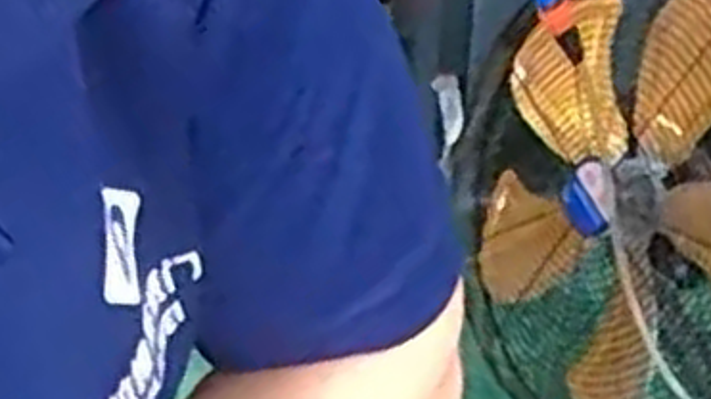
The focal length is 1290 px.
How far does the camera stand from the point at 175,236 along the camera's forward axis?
31.3 cm

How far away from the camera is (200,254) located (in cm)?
32.1

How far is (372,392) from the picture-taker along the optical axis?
0.38 metres

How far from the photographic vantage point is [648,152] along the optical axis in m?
1.25

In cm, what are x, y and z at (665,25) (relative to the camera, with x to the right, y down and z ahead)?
(29.0, -16.3, 118.7)

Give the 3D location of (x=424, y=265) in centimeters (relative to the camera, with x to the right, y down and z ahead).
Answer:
(2.0, 1.9, 37.2)

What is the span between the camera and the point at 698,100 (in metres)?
1.19

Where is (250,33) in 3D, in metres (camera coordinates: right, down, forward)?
(-0.023, -0.037, 0.293)

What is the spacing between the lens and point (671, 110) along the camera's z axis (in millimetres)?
1217

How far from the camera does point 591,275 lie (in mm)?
1400

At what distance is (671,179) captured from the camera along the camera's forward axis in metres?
1.24

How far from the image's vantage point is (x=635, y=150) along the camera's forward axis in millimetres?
1262
